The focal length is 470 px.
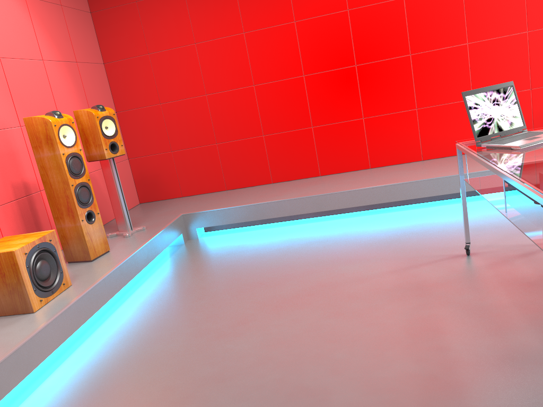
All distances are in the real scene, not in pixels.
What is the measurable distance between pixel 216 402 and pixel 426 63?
142 inches

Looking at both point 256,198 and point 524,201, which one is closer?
point 524,201

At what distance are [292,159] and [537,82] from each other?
7.64ft

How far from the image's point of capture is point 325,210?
401cm

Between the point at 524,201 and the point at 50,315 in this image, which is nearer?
the point at 524,201

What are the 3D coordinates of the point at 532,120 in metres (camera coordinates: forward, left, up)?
(4.30, -2.39, 0.76)

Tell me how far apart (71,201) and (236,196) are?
170 cm

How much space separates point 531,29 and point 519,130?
2242mm

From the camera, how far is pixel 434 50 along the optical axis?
4.29 m

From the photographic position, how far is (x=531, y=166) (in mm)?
1829

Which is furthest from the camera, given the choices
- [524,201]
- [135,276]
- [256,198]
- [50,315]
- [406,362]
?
[256,198]

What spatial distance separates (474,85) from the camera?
14.1 feet

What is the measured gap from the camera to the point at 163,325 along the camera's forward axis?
2.67m

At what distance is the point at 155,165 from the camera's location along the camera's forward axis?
5.01m

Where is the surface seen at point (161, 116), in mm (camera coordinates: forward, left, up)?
(4864, 1133, 897)

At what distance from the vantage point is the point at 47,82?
3890 millimetres

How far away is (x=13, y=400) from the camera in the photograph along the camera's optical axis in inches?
85.8

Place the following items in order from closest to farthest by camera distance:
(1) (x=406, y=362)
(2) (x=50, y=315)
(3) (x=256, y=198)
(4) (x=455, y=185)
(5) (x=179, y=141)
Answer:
(1) (x=406, y=362) → (2) (x=50, y=315) → (4) (x=455, y=185) → (3) (x=256, y=198) → (5) (x=179, y=141)

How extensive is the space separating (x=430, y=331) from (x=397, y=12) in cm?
318

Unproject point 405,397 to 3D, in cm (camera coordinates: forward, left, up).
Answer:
(171, -49, -70)

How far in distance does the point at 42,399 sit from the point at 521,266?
2.50 m

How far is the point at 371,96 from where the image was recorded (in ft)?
14.7
